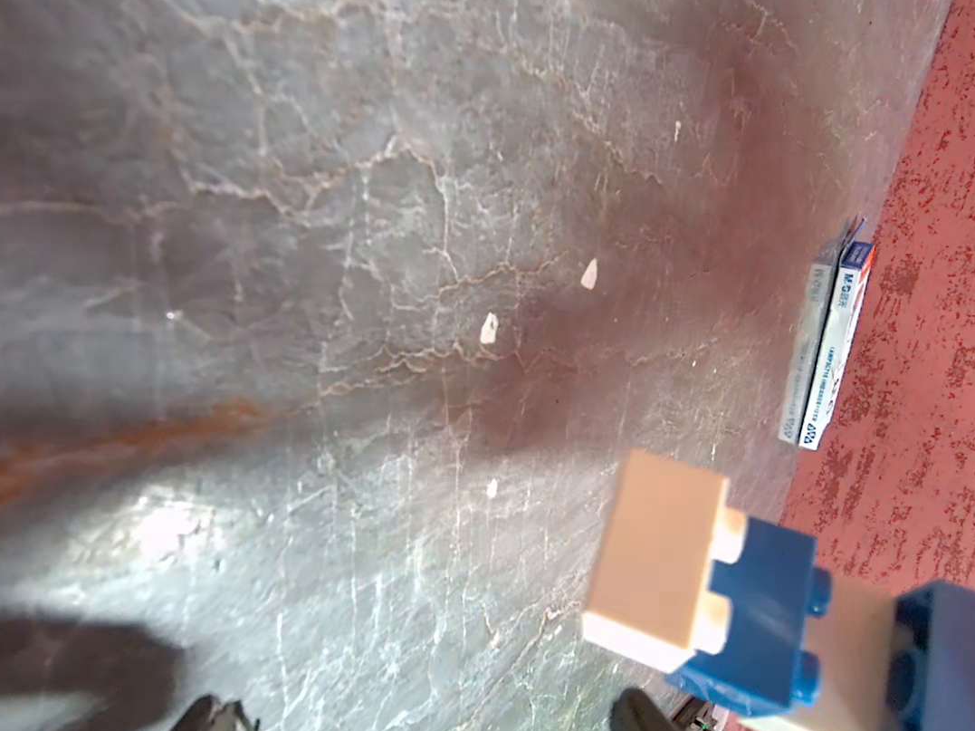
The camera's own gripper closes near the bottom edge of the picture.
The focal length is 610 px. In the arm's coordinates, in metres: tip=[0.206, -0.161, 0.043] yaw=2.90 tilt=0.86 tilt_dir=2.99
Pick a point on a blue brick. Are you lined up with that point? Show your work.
Blue brick: at (762, 673)
Where the gripper would land, going straight down: (287, 615)
Error right in the image ≈ 0.052 m
Error up in the image ≈ -0.007 m
Image right, in the arm's axes = (cos(yaw), sin(yaw)) = (cos(2.90), sin(2.90)) = (-0.971, 0.239)
Image up, in the arm's axes = (-sin(yaw), cos(yaw)) = (-0.239, -0.971)
Move = error right × image right + error up × image up = 0.052 × (-0.971, 0.239) + (-0.007) × (-0.239, -0.971) = (-0.049, 0.019) m
New position = tip + move = (0.206, -0.161) + (-0.049, 0.019) = (0.157, -0.142) m
Length of the move = √((-0.049)² + 0.019²) = 0.053 m
Lined up (within 0.02 m)? 0.053 ≥ 0.02, so no
